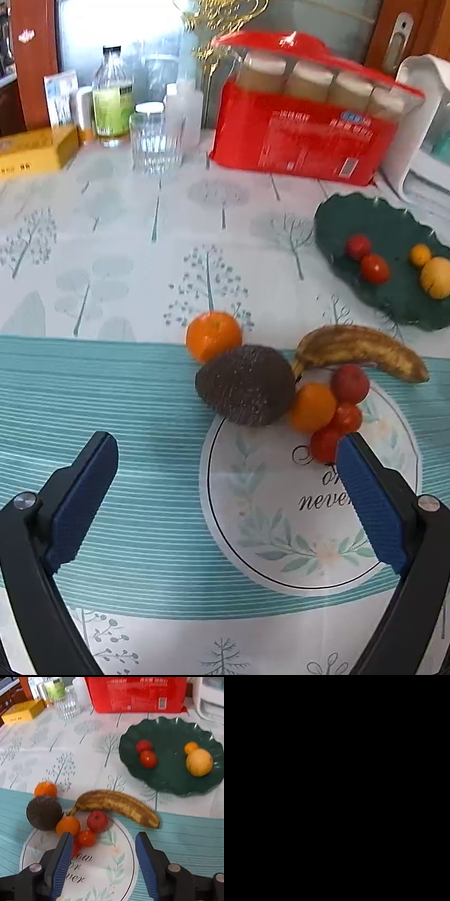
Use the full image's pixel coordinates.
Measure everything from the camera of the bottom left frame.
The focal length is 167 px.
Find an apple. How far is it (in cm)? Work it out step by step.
Position in the image: (97, 820)
Opposite edges: (97, 810), (97, 834)
Span in the image = 834 − 810 = 24 px
True span ≈ 3.7 cm
Distance = focal length × true span / span in the image = 167 × 3.7 / 24 = 25.7 cm
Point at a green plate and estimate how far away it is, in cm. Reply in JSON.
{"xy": [171, 779], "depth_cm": 29.8}
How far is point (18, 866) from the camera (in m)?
0.25
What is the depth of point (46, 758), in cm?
40.4
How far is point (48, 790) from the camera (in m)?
0.30
